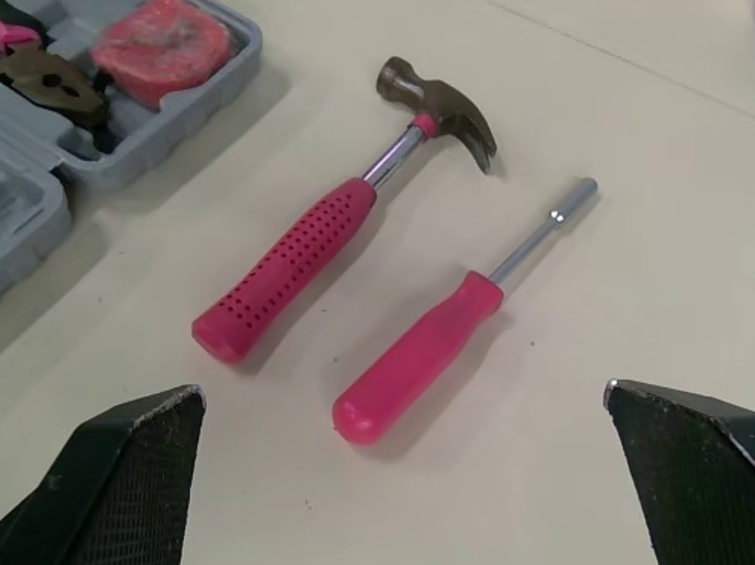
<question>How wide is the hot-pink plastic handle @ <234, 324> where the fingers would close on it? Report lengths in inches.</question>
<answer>That'd be about 0.8 inches.</answer>
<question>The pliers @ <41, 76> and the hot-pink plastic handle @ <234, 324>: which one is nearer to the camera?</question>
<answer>the hot-pink plastic handle</answer>
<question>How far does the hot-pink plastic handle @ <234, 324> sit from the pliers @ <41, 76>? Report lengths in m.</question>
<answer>Estimated: 0.157 metres.</answer>
